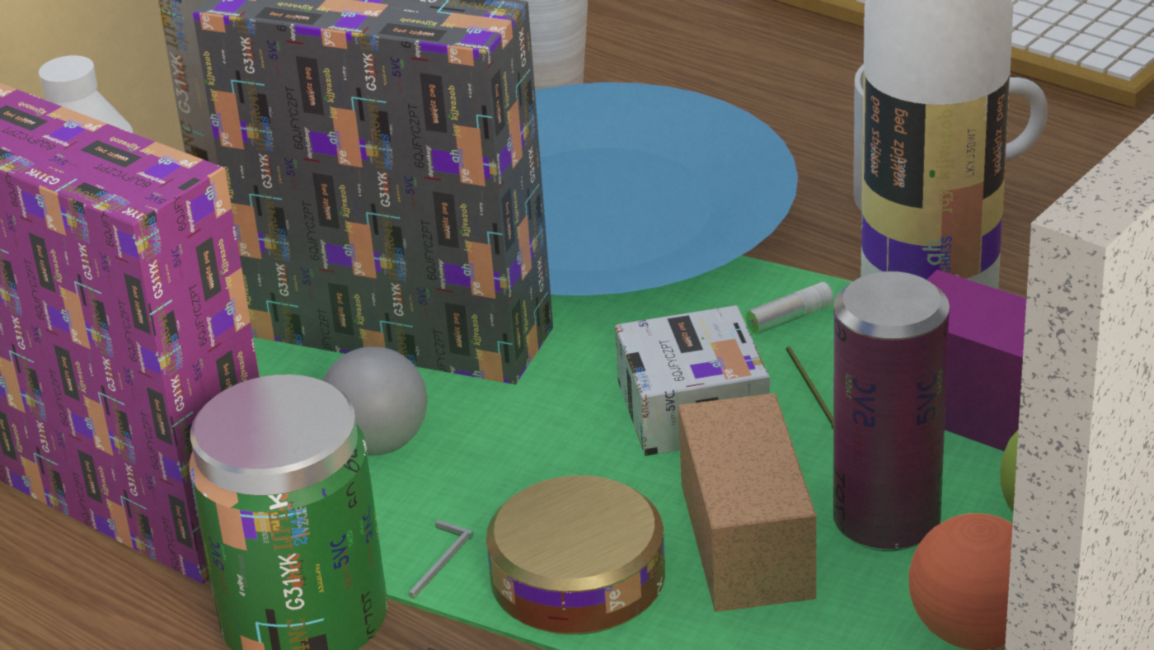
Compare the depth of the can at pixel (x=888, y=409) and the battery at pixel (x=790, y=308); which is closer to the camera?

the can

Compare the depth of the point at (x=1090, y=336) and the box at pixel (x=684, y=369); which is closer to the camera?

the point at (x=1090, y=336)

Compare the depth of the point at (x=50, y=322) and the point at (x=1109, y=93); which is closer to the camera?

the point at (x=50, y=322)

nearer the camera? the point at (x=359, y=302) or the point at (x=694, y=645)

the point at (x=694, y=645)

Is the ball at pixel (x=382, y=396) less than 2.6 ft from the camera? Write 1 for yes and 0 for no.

0

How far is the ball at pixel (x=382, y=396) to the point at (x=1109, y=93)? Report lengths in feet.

2 ft

